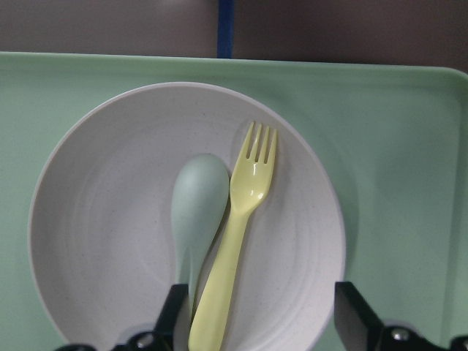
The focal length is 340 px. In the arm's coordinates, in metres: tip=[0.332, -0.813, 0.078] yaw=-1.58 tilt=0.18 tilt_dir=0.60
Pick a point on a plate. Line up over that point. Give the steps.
Plate: pixel (103, 259)
Spot straight below the gripper: (265, 268)
Offset right in the image: about -0.111 m
Offset up in the image: about 0.006 m
Image right, in the arm's axes = (cos(yaw), sin(yaw)) = (cos(-1.58), sin(-1.58)) = (-0.009, -1.000)
Image up, in the arm's axes = (-sin(yaw), cos(yaw)) = (1.000, -0.009)
Move = offset right * image right + offset up * image up = -0.111 * (-0.009, -1.000) + 0.006 * (1.000, -0.009) = (0.007, 0.111) m
Target = tip + move = (0.332, -0.813) + (0.007, 0.111) = (0.339, -0.702) m
Length of the move = sqrt(0.007^2 + 0.111^2) = 0.111 m
Already lined up (within 0.02 m)? 0.111 >= 0.02, so no
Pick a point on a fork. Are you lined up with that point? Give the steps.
Fork: pixel (252, 173)
Spot straight below the gripper: (265, 268)
Offset right in the image: about -0.007 m
Offset up in the image: about 0.063 m
Image right, in the arm's axes = (cos(yaw), sin(yaw)) = (cos(-1.58), sin(-1.58)) = (-0.009, -1.000)
Image up, in the arm's axes = (-sin(yaw), cos(yaw)) = (1.000, -0.009)
Move = offset right * image right + offset up * image up = -0.007 * (-0.009, -1.000) + 0.063 * (1.000, -0.009) = (0.063, 0.006) m
Target = tip + move = (0.332, -0.813) + (0.063, 0.006) = (0.395, -0.807) m
Length of the move = sqrt(0.063^2 + 0.006^2) = 0.063 m
Lined up (within 0.02 m)? 0.063 >= 0.02, so no
